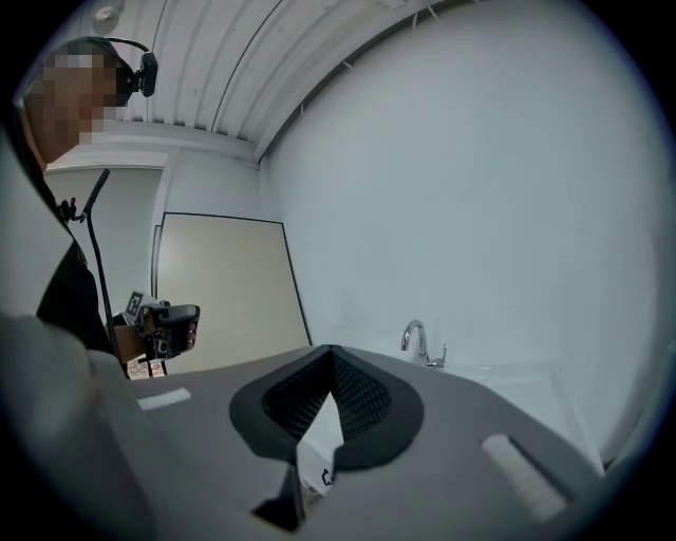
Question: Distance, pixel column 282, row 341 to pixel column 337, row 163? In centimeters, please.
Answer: A string stretched from pixel column 282, row 341 to pixel column 337, row 163 would measure 121.2 centimeters.

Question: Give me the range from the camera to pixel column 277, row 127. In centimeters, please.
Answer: The distance between the lens and pixel column 277, row 127 is 123.7 centimeters.

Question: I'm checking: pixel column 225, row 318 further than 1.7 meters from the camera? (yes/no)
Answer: No

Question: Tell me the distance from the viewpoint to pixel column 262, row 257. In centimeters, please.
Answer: Pixel column 262, row 257 lies at roughly 111.4 centimeters from the camera.

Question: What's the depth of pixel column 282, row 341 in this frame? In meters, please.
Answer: Looking through the camera, pixel column 282, row 341 is about 0.979 meters away.

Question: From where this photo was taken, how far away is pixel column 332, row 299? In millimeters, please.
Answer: In camera coordinates, pixel column 332, row 299 has a depth of 960 millimeters.

